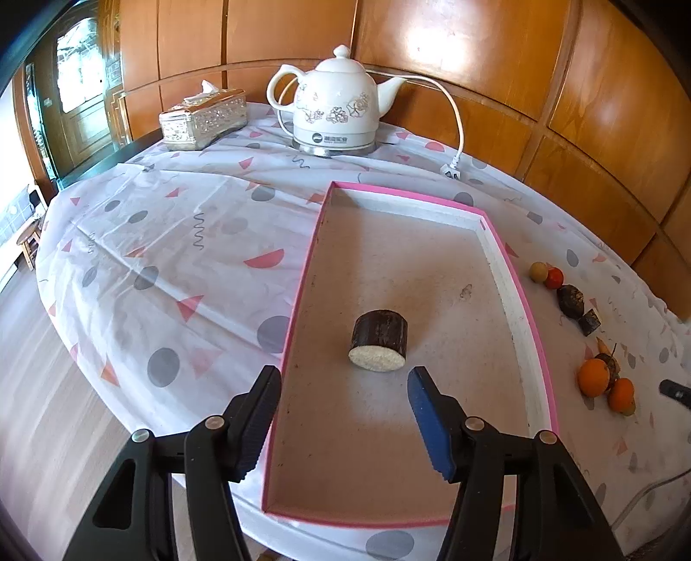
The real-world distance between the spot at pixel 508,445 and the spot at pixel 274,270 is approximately 21.0cm.
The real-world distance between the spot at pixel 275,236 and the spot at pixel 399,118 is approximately 38.9cm.
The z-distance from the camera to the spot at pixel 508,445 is 6.4cm.
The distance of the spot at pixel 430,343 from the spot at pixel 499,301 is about 9.7cm.
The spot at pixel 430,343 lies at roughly 19.2cm from the camera.
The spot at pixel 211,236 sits 24.8cm from the camera.
